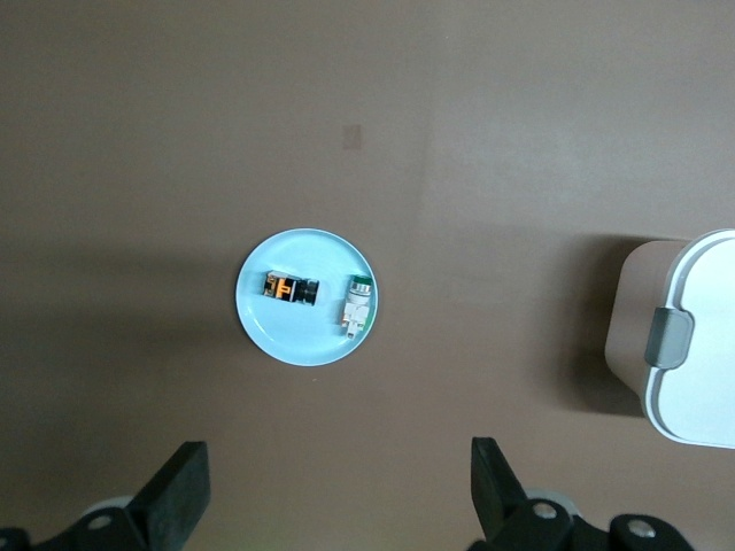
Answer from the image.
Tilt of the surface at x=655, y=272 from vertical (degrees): 15
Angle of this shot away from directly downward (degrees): 10
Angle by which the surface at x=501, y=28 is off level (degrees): 0
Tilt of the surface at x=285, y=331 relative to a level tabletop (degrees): 2
